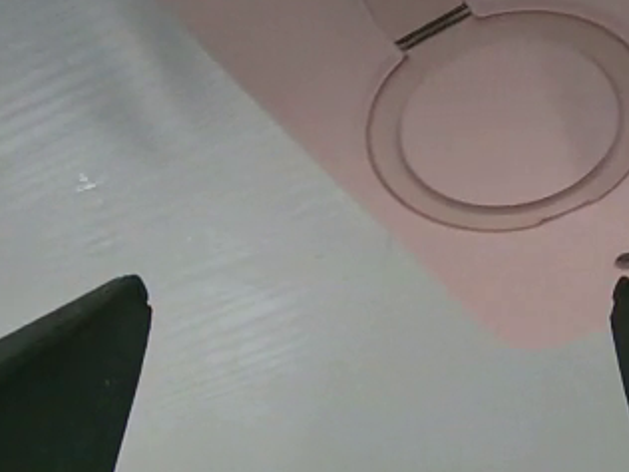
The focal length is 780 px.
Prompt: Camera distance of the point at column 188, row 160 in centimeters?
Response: About 16.9 cm.

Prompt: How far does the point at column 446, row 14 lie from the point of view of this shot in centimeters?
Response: About 13.3 cm.

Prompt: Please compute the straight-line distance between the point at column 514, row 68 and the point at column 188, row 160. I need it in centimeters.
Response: About 7.1 cm.

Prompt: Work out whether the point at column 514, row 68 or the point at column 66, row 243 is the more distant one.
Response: The point at column 66, row 243.

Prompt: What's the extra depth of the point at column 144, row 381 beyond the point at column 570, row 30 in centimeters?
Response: About 10.2 cm.

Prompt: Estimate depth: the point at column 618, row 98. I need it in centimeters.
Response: About 14.7 cm.

